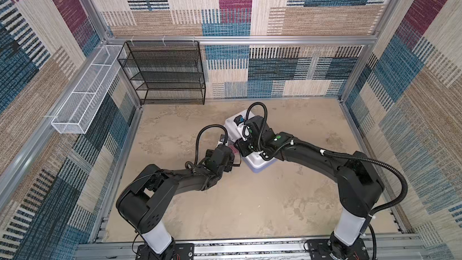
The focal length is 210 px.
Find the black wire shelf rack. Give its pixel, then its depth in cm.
(162, 72), 112.6 cm
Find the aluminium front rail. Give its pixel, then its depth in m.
(252, 255), 0.764 m
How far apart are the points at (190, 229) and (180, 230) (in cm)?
4.0
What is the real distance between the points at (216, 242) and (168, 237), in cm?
21.9
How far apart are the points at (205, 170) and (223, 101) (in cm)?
63.5
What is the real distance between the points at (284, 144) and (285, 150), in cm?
2.0
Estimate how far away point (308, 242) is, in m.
0.768
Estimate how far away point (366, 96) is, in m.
1.062
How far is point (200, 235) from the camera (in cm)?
79.1
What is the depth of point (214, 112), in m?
1.185
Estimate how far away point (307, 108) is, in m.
1.194
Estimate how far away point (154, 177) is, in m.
0.527
